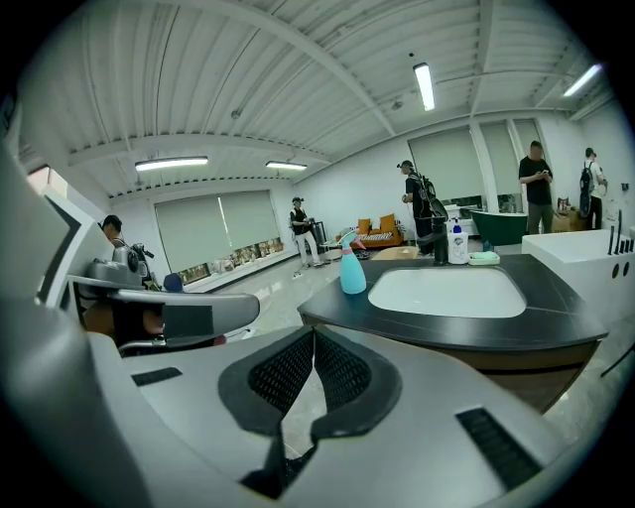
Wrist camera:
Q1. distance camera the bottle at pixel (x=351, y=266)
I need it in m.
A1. 0.46

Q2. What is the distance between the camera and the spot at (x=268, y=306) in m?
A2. 2.08

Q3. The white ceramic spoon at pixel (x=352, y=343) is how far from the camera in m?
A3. Not in the image

